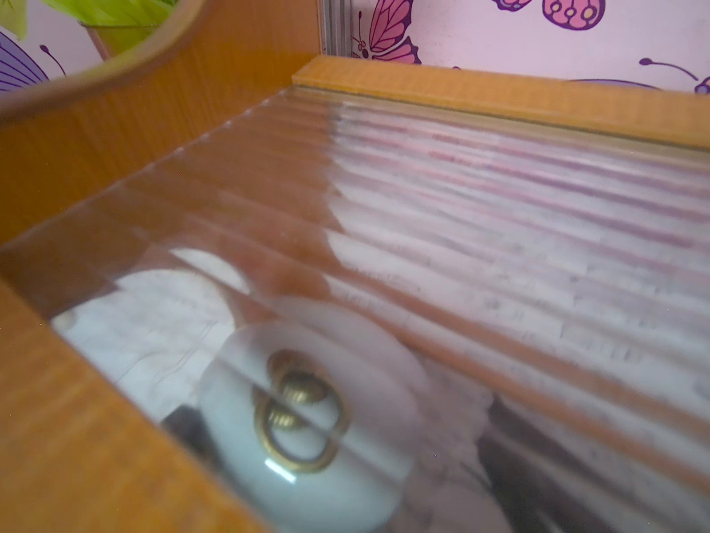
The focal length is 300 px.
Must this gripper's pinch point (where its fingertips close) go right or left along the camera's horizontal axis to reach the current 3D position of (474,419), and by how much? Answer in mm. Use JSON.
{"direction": "right", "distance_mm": 44}

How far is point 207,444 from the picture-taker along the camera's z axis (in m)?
0.091

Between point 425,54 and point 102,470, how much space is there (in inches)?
19.65

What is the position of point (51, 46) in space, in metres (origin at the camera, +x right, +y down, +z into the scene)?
(-0.333, -0.224, 0.299)

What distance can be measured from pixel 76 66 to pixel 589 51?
1.805 ft

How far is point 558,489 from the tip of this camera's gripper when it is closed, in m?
0.057

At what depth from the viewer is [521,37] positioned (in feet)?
1.100

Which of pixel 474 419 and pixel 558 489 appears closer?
pixel 558 489

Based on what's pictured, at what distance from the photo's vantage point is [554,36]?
0.317 metres

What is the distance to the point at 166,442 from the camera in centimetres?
7.8

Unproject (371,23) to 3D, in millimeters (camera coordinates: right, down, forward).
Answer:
(24, -347, 455)

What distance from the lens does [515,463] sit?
8.3 centimetres

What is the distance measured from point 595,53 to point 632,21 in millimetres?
29

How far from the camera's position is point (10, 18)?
272 millimetres

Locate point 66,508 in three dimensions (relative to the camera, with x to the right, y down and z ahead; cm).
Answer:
(-7.5, 5.8, 7.3)

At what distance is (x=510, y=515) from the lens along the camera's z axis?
84 millimetres

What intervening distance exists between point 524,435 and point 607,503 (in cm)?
2.2

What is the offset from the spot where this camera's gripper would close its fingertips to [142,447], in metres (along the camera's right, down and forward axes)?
(-0.055, -0.001, -0.013)

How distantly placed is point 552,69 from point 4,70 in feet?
1.900

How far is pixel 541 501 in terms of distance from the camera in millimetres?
74

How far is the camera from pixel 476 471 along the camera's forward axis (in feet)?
0.294
